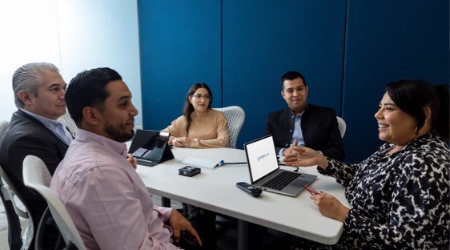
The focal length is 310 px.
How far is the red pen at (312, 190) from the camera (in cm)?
153.3
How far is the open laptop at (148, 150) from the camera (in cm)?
223.2
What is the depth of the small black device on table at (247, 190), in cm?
156.3
